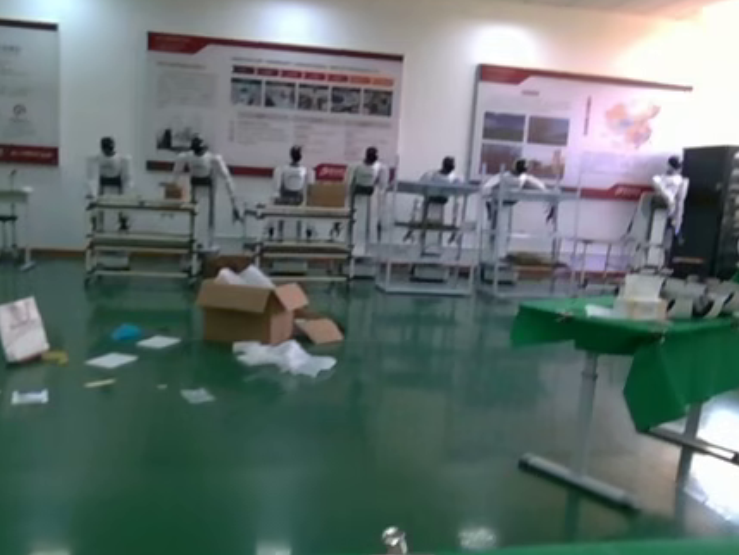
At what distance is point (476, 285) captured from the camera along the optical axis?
7587mm

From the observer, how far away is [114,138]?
7.65m

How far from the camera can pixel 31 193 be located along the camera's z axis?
7547 millimetres

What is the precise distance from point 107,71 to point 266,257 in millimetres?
2943

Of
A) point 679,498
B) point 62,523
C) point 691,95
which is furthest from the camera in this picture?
point 691,95

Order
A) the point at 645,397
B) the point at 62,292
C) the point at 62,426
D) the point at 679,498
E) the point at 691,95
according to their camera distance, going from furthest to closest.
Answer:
the point at 691,95 → the point at 62,292 → the point at 62,426 → the point at 679,498 → the point at 645,397

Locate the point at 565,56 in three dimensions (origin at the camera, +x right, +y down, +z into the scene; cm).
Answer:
(244.2, -275.7, 869.6)

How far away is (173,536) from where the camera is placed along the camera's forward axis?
212.2 centimetres

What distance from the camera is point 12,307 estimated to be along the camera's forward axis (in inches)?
146.33

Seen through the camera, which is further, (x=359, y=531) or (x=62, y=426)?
(x=62, y=426)

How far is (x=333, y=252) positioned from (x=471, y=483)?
15.314ft

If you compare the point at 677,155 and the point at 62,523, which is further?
the point at 677,155

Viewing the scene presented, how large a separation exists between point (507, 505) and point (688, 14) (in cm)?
822.1

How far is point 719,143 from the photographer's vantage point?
29.535 feet

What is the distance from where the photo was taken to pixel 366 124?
8.32 metres

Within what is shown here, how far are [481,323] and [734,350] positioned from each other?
10.298ft

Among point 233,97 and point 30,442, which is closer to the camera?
point 30,442

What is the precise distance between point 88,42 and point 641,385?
23.814 feet

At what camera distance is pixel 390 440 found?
3073mm

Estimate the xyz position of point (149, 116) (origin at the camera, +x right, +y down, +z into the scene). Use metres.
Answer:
(-2.546, -1.851, 7.757)

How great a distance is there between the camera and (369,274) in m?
7.74

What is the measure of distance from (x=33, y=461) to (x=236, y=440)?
0.83m

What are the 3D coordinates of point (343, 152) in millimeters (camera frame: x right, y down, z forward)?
(-325, -1506, 8295)
